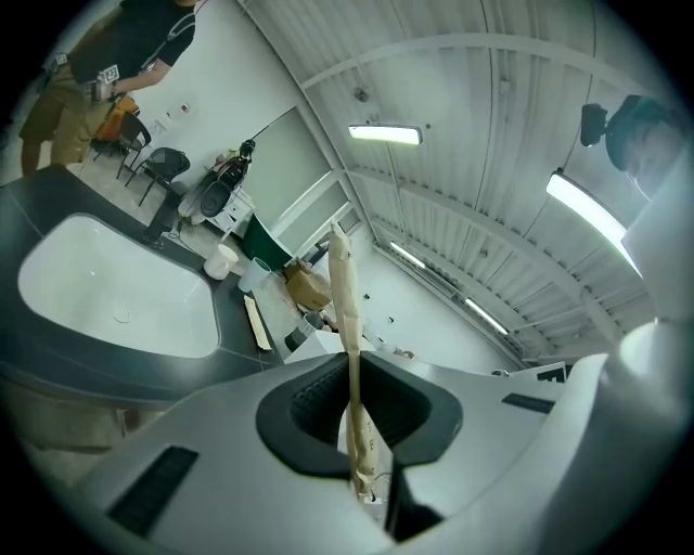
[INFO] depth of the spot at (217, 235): 7.4 feet
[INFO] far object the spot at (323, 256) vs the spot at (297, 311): the spot at (323, 256)
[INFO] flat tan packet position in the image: (343, 299)
